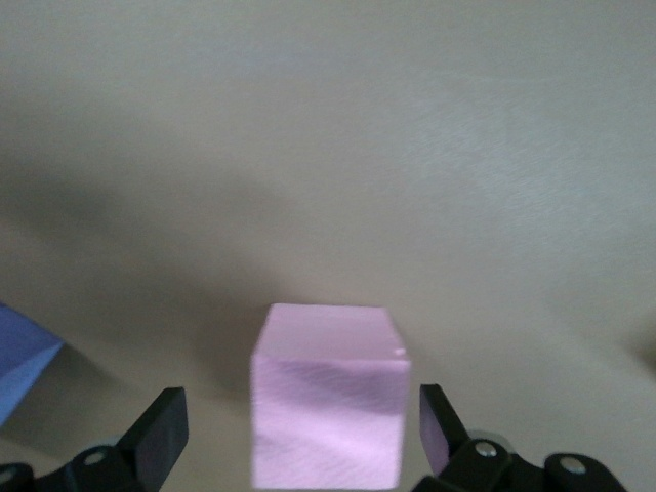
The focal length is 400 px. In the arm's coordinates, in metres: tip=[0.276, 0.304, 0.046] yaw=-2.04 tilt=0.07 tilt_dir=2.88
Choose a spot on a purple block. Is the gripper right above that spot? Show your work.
Purple block: pixel (331, 364)
Spot straight below the gripper: (304, 392)
Offset right in the picture ≈ 0.011 m
Offset up in the picture ≈ 0.018 m
Picture right, in the arm's axes = (cos(yaw), sin(yaw)) = (cos(-2.04), sin(-2.04)) = (-0.452, -0.892)
Picture up, in the arm's axes = (-sin(yaw), cos(yaw)) = (0.892, -0.452)
Move = offset right × picture right + offset up × picture up = 0.011 × (-0.452, -0.892) + 0.018 × (0.892, -0.452) = (0.011, -0.018) m
New position = tip + move = (0.276, 0.304) + (0.011, -0.018) = (0.287, 0.286) m
Distance to move = √(0.011² + (-0.018)²) = 0.021 m
Lined up (within 0.02 m)? 0.021 ≥ 0.02, so no
